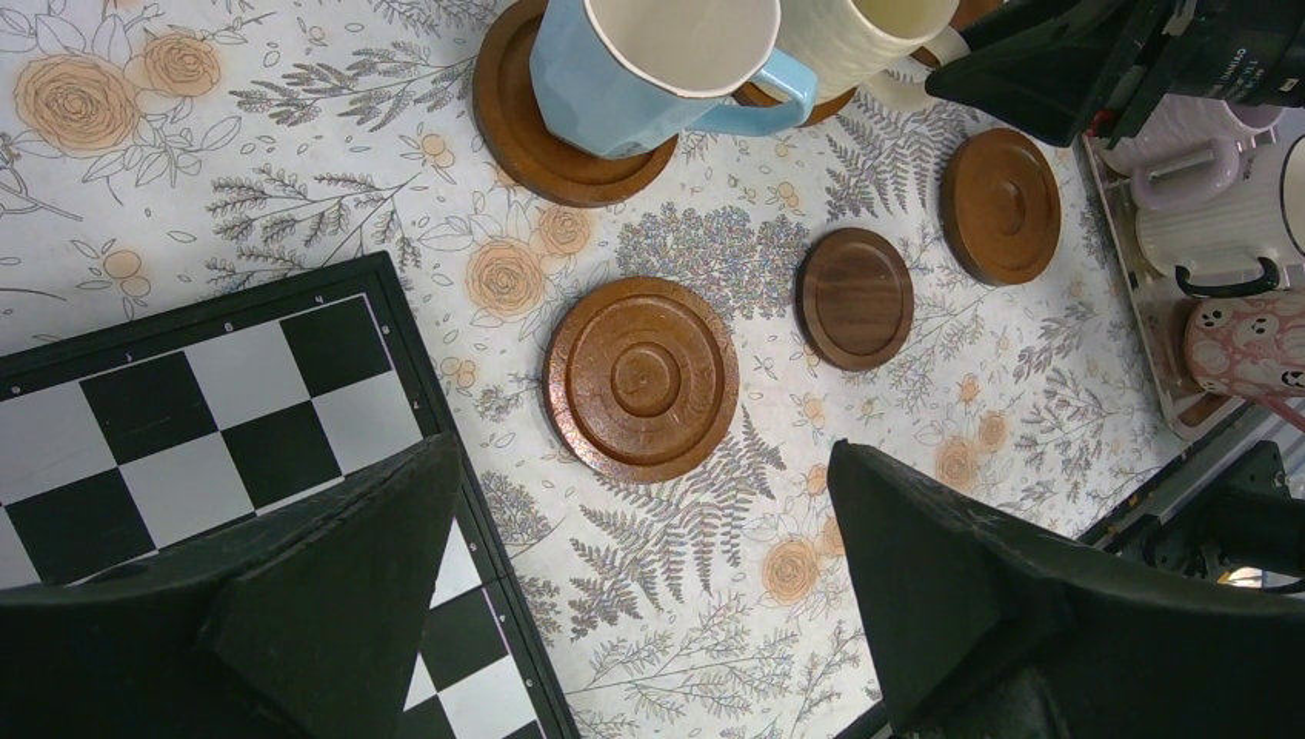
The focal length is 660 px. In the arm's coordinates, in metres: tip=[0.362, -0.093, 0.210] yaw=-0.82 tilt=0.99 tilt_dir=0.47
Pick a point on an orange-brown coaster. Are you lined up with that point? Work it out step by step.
Orange-brown coaster: pixel (640, 365)
Spot straight below the gripper: (496, 433)
Gap right in the picture: about 0.074 m
Gap up in the picture: about 0.036 m
Picture right, in the arm's axes = (cos(yaw), sin(yaw)) = (cos(-0.82), sin(-0.82)) = (0.682, -0.731)
Picture up, in the arm's axes = (-sin(yaw), cos(yaw)) = (0.731, 0.682)
Move = gap right * picture right + gap up * picture up = 0.074 * (0.682, -0.731) + 0.036 * (0.731, 0.682) = (0.077, -0.030) m
Goal = tip + move = (0.362, -0.093) + (0.077, -0.030) = (0.439, -0.123) m
Distance to move = sqrt(0.077^2 + (-0.030)^2) = 0.083 m
Lined up (within 0.02 m)? 0.083 >= 0.02, so no
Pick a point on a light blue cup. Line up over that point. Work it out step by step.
Light blue cup: pixel (600, 57)
Spot straight below the gripper: (496, 433)
Gap right in the picture: about 0.014 m
Gap up in the picture: about 0.137 m
Picture right, in the arm's axes = (cos(yaw), sin(yaw)) = (cos(-0.82), sin(-0.82)) = (0.682, -0.731)
Picture up, in the arm's axes = (-sin(yaw), cos(yaw)) = (0.731, 0.682)
Move = gap right * picture right + gap up * picture up = 0.014 * (0.682, -0.731) + 0.137 * (0.731, 0.682) = (0.110, 0.083) m
Goal = tip + move = (0.362, -0.093) + (0.110, 0.083) = (0.472, -0.010) m
Distance to move = sqrt(0.110^2 + 0.083^2) = 0.138 m
Already lined up (within 0.02 m)? 0.138 >= 0.02, so no
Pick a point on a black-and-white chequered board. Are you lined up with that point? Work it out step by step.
Black-and-white chequered board: pixel (193, 416)
Spot straight below the gripper: (496, 433)
Gap right in the picture: about -0.124 m
Gap up in the picture: about 0.008 m
Picture right, in the arm's axes = (cos(yaw), sin(yaw)) = (cos(-0.82), sin(-0.82)) = (0.682, -0.731)
Picture up, in the arm's axes = (-sin(yaw), cos(yaw)) = (0.731, 0.682)
Move = gap right * picture right + gap up * picture up = -0.124 * (0.682, -0.731) + 0.008 * (0.731, 0.682) = (-0.079, 0.096) m
Goal = tip + move = (0.362, -0.093) + (-0.079, 0.096) = (0.283, 0.003) m
Distance to move = sqrt((-0.079)^2 + 0.096^2) = 0.124 m
Lined up (within 0.02 m)? 0.124 >= 0.02, so no
